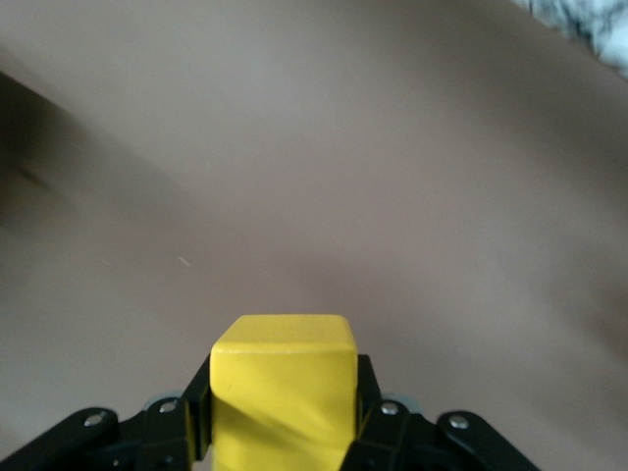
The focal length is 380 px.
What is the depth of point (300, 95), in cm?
43.7
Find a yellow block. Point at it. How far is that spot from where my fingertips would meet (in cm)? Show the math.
Where the fingertips would meet: pixel (291, 375), depth ≈ 16.4 cm
Yellow block: pixel (285, 368), depth ≈ 13.0 cm
Ahead = object depth - fingertip depth = 13.0 - 16.4 = -3.4 cm
Right of the fingertips ≈ 0.0 cm
Down from the fingertips ≈ -1.5 cm
Distance = √(ahead² + right² + down²) = √((-3.4)² + 0.0² + (-1.5)²) = 3.7 cm
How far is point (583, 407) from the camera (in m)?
0.472
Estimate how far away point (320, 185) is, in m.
0.451
